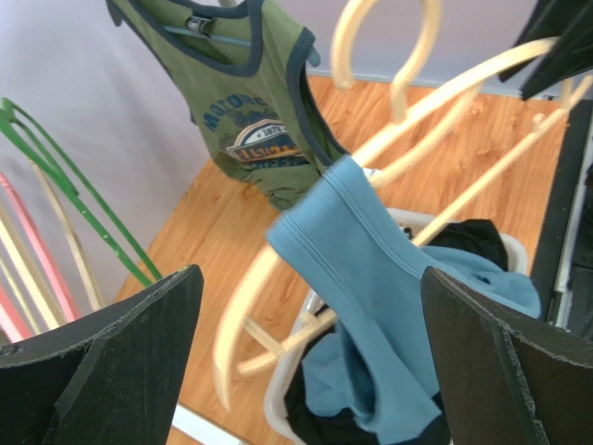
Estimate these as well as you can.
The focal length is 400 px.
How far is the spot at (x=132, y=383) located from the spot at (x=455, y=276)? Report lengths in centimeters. 41.8
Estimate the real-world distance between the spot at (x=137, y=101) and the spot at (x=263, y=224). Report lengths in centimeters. 32.8
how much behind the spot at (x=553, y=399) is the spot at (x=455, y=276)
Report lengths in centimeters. 38.4
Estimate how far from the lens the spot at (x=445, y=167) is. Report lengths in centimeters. 74.9
